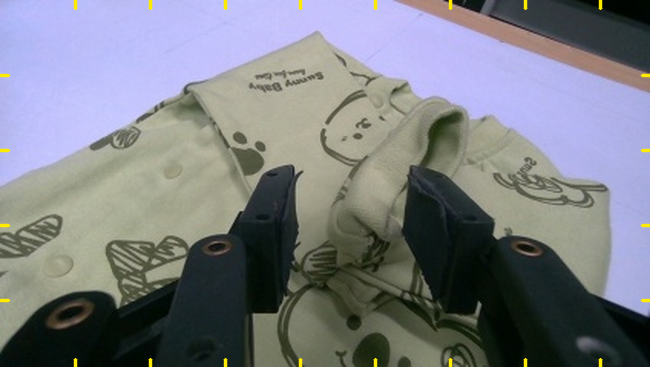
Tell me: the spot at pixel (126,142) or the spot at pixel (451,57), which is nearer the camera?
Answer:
the spot at pixel (126,142)
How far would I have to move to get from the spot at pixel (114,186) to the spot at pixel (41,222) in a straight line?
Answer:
3.1 centimeters
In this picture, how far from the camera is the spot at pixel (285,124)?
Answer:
19.3 centimeters
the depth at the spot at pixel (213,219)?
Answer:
15.4 centimeters
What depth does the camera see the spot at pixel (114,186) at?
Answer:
15.7 centimeters
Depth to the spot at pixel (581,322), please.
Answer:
5.1 centimeters
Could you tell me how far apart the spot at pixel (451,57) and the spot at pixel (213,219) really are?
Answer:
23.7 centimeters
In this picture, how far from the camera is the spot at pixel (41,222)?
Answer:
14.4 centimeters
